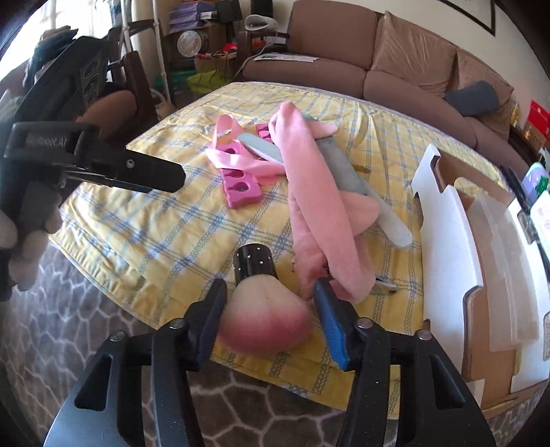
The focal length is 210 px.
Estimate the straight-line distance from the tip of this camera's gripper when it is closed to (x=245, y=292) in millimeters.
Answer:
28

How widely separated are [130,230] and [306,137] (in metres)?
0.179

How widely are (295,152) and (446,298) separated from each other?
157mm

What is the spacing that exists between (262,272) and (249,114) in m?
0.288

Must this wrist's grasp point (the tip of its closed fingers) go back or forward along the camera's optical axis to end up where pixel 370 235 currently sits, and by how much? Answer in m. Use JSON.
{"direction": "forward", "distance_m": 0.038}

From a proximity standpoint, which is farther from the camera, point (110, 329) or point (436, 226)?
point (436, 226)

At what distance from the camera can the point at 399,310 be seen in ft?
0.408

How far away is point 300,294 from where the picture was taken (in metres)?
0.133

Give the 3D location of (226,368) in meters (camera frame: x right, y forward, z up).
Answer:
(-0.027, 0.107, -0.085)

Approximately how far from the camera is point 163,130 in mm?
288

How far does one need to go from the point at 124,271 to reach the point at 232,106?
32.6cm

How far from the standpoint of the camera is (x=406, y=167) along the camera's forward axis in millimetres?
237

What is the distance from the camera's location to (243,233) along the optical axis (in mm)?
167

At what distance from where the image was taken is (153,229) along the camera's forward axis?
0.169m

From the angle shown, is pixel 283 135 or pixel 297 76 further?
pixel 297 76

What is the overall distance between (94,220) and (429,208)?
0.335m

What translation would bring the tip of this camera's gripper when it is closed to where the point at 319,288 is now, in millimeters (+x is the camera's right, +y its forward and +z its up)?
(24, -26, 6)

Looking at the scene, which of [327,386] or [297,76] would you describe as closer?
[327,386]

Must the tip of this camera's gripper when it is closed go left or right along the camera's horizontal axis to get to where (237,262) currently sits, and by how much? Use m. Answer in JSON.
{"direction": "left", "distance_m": 0.021}

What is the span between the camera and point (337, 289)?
11.2 centimetres

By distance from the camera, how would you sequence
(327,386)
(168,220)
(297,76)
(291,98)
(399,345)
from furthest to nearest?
(297,76)
(291,98)
(168,220)
(327,386)
(399,345)

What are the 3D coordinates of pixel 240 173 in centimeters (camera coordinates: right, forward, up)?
(-2.9, 20.5, 5.5)

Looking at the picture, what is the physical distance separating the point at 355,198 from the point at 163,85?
128.8 cm

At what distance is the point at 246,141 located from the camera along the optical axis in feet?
0.750

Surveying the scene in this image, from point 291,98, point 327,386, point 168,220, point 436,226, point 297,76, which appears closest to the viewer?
point 327,386

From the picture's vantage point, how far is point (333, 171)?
16.5cm

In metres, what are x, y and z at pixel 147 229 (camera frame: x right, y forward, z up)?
(-0.111, 0.168, -0.001)
